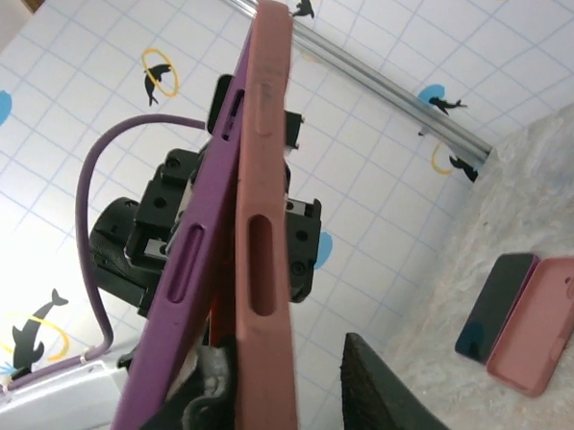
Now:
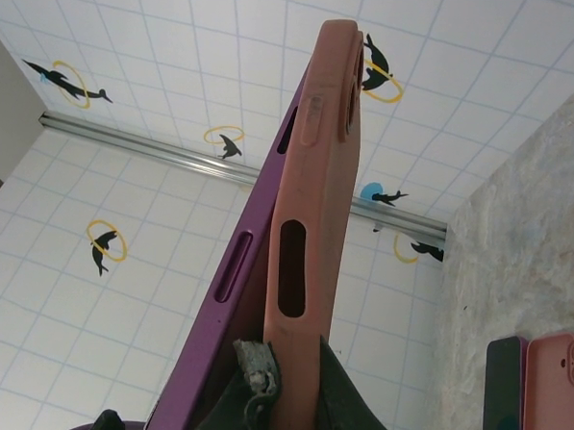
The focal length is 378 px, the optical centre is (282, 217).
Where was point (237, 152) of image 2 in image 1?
[310, 13]
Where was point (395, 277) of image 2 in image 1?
[424, 183]
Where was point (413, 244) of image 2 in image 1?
[452, 158]
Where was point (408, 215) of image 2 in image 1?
[457, 128]
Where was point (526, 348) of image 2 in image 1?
[536, 264]
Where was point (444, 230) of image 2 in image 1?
[487, 152]
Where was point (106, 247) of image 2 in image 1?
[158, 79]
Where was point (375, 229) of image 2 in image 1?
[420, 132]
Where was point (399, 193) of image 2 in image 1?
[459, 103]
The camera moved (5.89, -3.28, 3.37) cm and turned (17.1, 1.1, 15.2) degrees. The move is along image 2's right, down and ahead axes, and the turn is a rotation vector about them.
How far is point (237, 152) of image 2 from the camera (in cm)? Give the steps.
Same point in image 1: (310, 13)
Lens distortion: small
Without the rotation = (310, 13) rotated by (-17.1, -1.1, -15.2) degrees = (265, 141)
Shift in x = 265 - 237 = 28 px
Pixels from centre = 265 - 282 = -17 px
Depth = (focal length * move right - pixels from centre * move ahead) / shift = (378 * 5.89 - (-17) * 3.37) / 28 = (2226.42 - (-57.29)) / 28 = 2283.71 / 28 = 81.6 cm
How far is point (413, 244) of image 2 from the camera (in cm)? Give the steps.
Same point in image 1: (452, 158)
Lens distortion: small
Without the rotation = (452, 158) rotated by (-17.1, -1.1, -15.2) degrees = (434, 230)
Shift in x = 434 - 413 = 21 px
Pixels from centre = 434 - 282 = 152 px
Depth = (focal length * move right - pixels from centre * move ahead) / shift = (378 * 5.89 - 152 * 3.37) / 21 = (2226.42 - 512.24) / 21 = 1714.18 / 21 = 81.6 cm
